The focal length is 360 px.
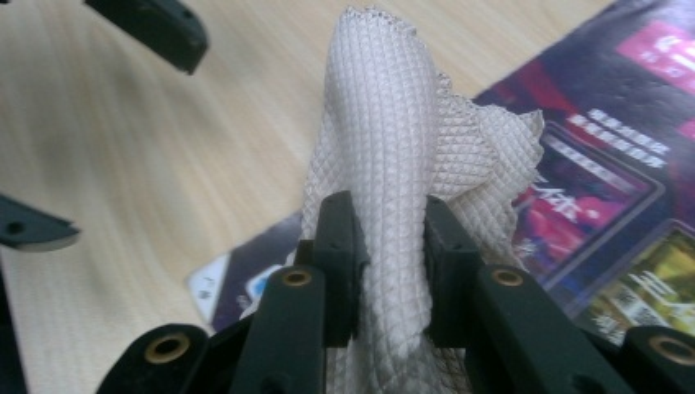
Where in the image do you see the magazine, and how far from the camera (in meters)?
[608, 187], 0.115 meters

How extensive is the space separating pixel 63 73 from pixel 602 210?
0.771 feet

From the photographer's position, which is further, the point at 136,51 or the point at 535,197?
the point at 136,51

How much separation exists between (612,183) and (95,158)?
0.194 meters

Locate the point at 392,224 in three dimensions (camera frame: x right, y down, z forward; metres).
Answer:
(0.010, 0.006, 0.076)

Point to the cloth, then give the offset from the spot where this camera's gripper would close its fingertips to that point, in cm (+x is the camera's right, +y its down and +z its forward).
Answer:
(386, 123), offset (0.0, -2.3, -3.0)

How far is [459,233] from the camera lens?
7.2cm

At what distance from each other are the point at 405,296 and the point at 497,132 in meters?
0.061

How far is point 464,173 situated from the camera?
0.094 m

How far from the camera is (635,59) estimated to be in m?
0.136

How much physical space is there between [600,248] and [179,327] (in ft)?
0.376

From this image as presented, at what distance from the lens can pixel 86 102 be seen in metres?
0.162

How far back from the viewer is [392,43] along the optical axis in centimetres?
9.1

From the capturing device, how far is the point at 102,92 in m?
0.164

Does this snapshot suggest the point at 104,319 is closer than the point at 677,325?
No

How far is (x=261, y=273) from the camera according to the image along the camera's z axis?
0.357 ft

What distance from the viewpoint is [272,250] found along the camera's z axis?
0.363ft

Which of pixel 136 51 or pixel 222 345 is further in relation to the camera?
pixel 136 51

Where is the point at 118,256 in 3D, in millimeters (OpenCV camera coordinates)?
(-81, 21, 126)
